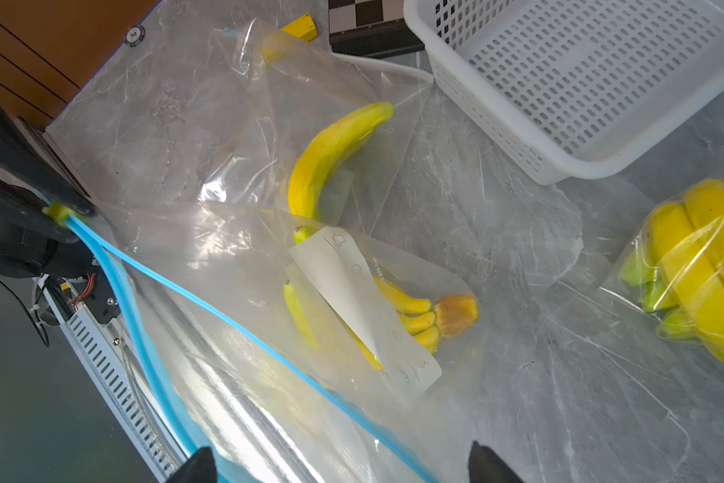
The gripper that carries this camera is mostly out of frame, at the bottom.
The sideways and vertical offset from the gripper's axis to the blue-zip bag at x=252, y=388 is 0.115 m left and 0.199 m down.
